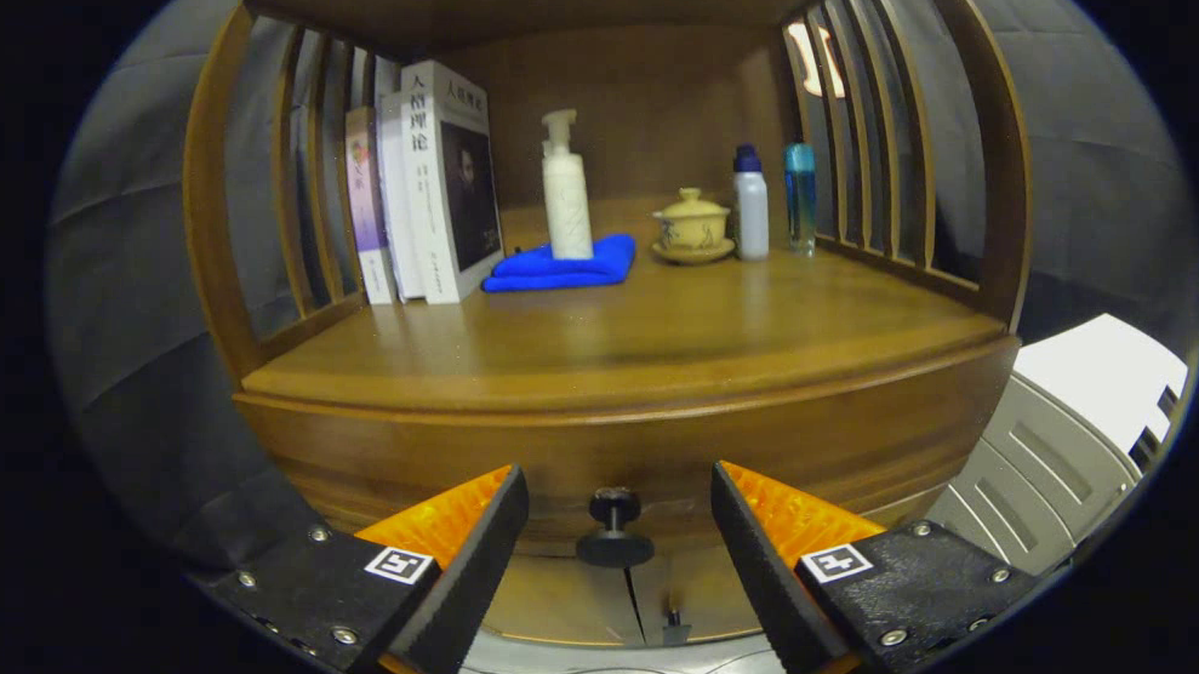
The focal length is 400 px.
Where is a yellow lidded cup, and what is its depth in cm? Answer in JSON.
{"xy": [692, 226], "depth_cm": 38.1}
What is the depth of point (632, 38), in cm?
41.2
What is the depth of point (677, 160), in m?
0.475
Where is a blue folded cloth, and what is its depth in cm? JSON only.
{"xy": [561, 266], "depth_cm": 36.4}
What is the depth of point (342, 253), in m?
0.334
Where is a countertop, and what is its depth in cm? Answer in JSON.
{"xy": [618, 335], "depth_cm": 24.5}
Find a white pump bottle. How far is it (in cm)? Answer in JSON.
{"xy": [566, 192], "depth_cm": 38.1}
